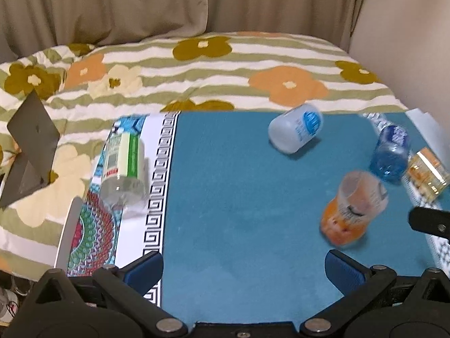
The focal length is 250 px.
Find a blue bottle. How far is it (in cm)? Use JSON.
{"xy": [390, 158], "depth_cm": 35.3}
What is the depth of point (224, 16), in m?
1.172
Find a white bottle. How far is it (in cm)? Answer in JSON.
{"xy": [292, 129], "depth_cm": 35.4}
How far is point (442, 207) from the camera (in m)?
0.356
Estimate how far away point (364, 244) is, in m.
0.314
